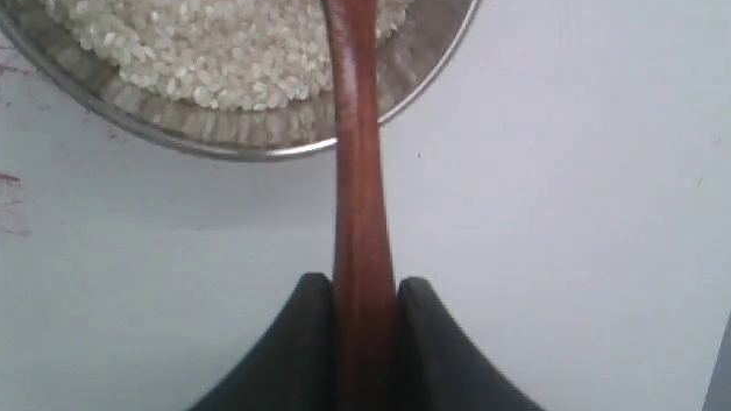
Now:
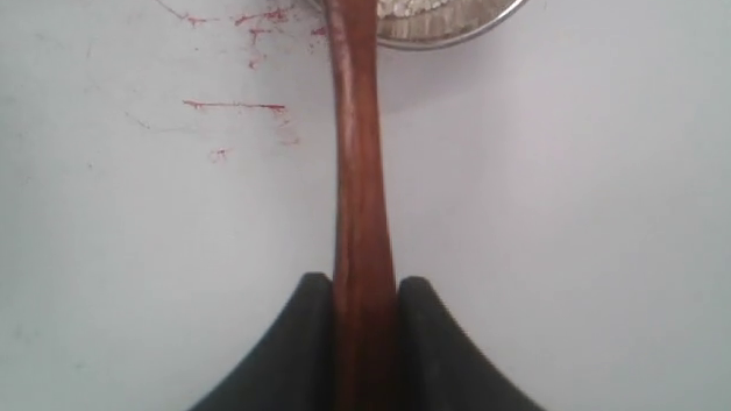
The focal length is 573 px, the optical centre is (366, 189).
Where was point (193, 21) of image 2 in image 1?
out of view
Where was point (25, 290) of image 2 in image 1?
out of view
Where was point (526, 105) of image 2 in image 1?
hidden
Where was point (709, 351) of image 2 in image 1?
out of view
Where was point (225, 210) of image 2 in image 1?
out of view
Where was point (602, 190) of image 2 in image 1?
hidden
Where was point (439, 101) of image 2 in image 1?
[262, 232]
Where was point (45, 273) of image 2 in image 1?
out of view
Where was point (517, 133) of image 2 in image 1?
hidden
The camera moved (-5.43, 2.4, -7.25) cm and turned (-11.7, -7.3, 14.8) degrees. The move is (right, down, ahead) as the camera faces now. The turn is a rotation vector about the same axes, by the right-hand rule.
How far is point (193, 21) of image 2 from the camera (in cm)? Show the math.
In image 1: out of view, so can't triangulate
Estimated depth: about 25.9 cm
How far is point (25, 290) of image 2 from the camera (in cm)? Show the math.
In image 1: out of view, so can't triangulate
Estimated depth: about 26.1 cm
